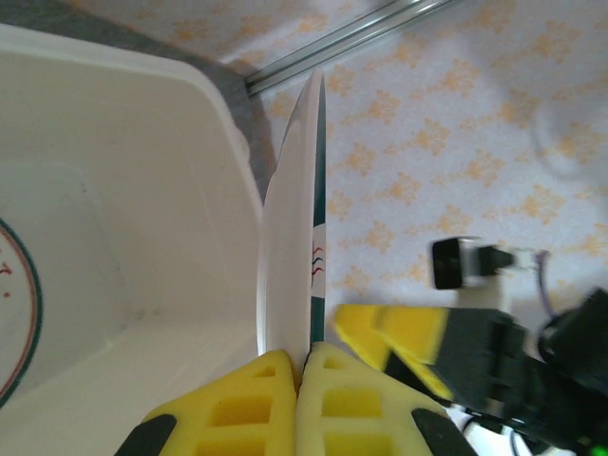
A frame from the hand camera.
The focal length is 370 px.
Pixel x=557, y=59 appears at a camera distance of 20 inches.
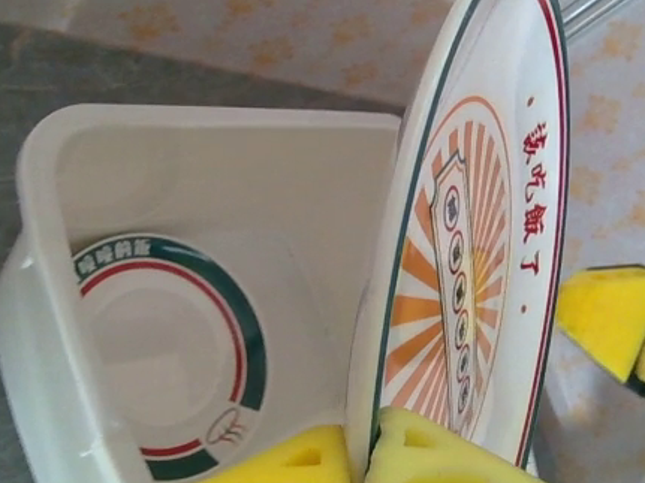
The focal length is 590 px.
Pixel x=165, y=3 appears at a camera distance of 21 inches.
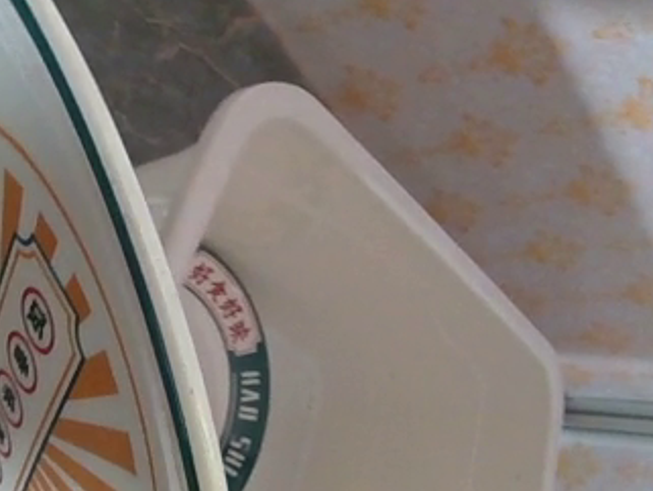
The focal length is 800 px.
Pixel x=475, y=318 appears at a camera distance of 18 inches.
